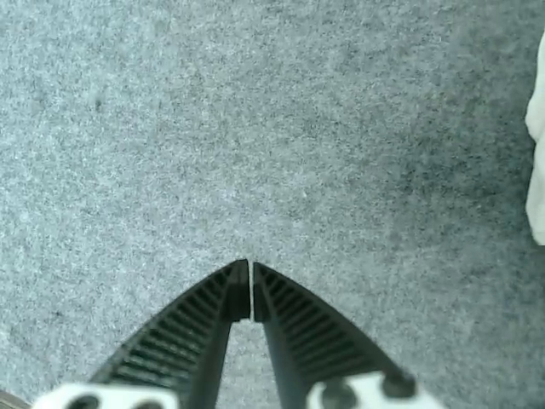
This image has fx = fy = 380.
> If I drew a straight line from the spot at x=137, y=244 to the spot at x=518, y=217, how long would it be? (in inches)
9.4
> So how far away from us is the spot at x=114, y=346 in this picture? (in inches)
10.9
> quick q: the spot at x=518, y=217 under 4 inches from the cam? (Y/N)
N
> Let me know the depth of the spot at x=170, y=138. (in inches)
10.4
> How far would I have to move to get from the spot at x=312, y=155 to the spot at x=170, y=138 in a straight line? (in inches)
3.9
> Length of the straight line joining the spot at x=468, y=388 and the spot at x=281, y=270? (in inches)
4.9
